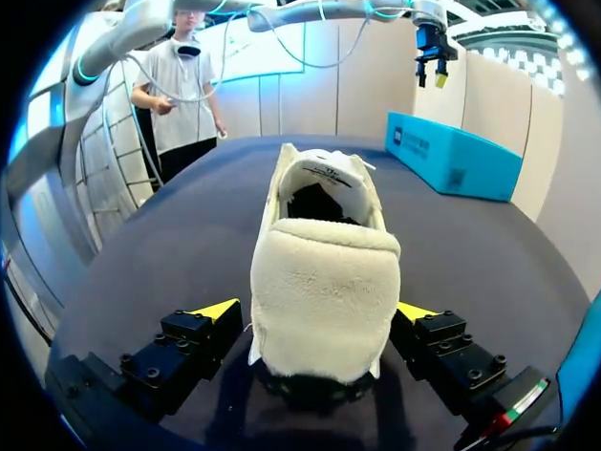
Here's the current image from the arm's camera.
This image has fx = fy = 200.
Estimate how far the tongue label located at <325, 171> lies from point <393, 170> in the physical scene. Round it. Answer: 41cm.
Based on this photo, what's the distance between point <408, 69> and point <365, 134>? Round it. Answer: 75cm.
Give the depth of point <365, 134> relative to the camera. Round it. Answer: 162cm.
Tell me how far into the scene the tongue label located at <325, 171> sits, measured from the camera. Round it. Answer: 11cm.
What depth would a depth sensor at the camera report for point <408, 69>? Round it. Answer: 106cm.
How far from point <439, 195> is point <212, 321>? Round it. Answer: 43cm.
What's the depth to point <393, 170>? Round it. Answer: 45cm.
